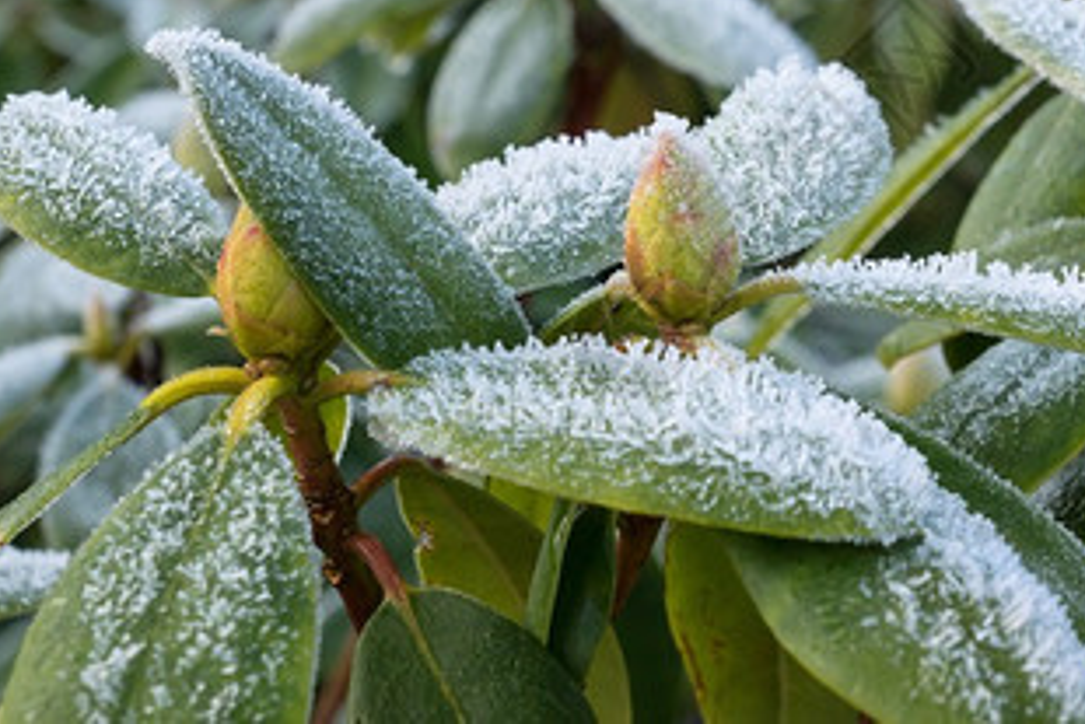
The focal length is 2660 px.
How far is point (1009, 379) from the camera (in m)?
0.439
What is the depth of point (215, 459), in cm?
38.1
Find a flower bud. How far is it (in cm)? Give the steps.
Location: (680, 236)
Edges: (670, 134), (691, 323)
Size in pixels = √((691 - 670)² + (323 - 134)²) = 190 px
Actual size ≈ 2.8 cm
Depth = focal length · actual size / size in pixels = 2660 · 2.8 / 190 = 39.2 cm
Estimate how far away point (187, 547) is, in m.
0.372
